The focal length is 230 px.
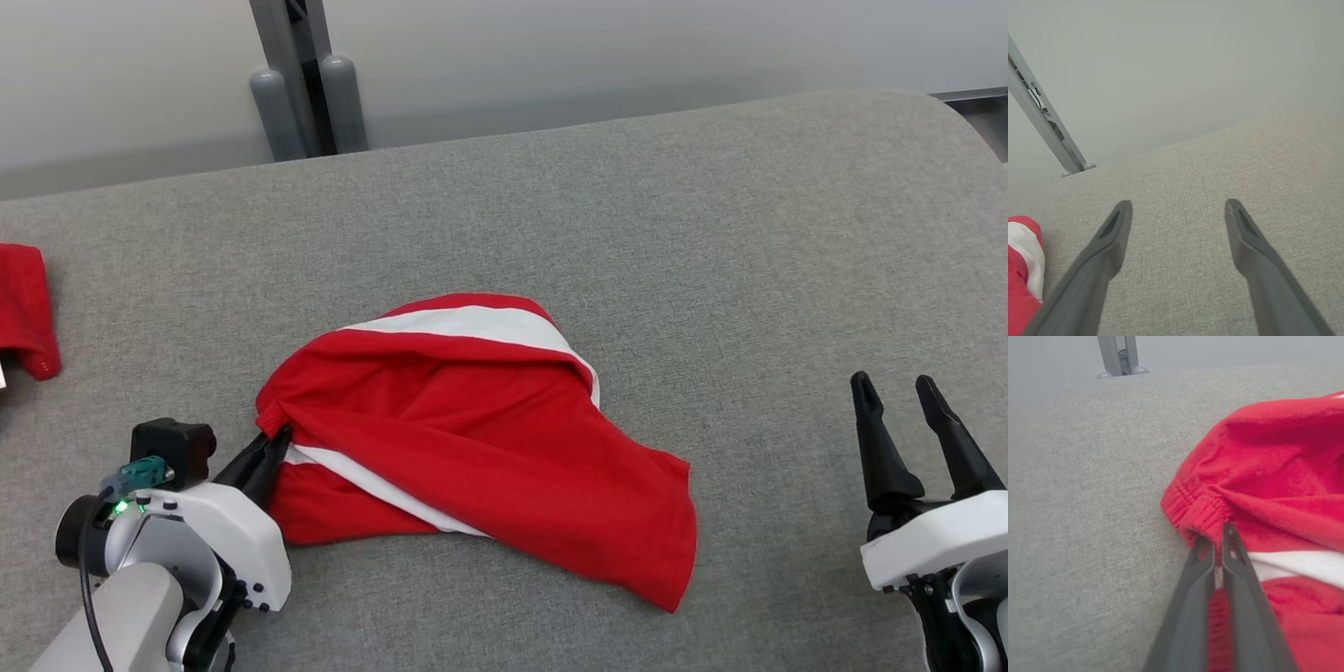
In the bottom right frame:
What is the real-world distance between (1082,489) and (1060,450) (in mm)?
42

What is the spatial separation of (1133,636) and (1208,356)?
0.583 metres

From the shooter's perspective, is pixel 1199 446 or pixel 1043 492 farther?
pixel 1043 492

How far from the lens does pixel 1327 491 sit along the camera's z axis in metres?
0.120

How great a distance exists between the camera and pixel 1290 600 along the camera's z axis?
0.091m

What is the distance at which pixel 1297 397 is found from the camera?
0.732 feet

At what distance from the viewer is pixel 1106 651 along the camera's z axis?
0.336ft

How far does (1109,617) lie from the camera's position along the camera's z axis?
0.109 m

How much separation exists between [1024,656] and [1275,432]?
0.149 m

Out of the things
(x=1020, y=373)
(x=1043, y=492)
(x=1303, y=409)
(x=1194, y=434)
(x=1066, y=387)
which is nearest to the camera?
(x=1303, y=409)

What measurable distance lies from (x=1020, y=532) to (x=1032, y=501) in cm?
2.0

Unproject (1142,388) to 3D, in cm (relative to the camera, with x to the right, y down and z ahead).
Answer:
(-3.3, -11.4, 23.5)

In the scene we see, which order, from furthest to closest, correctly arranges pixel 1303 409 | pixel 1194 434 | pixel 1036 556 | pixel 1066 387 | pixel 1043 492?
pixel 1066 387 → pixel 1194 434 → pixel 1043 492 → pixel 1036 556 → pixel 1303 409

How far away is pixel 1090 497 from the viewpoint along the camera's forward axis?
14.8 cm

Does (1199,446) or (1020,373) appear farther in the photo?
(1020,373)

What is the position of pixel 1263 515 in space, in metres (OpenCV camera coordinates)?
(0.037, 0.005, 0.095)

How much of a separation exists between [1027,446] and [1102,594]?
0.124 metres

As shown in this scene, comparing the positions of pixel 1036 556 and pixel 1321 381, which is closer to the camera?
pixel 1036 556

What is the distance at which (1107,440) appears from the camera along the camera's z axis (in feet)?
0.590

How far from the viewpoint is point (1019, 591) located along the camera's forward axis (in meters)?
0.119

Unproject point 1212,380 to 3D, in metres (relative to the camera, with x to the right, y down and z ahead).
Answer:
(0.039, -0.137, 0.249)

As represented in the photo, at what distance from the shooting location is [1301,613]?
0.088 m

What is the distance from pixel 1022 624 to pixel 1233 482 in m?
0.112
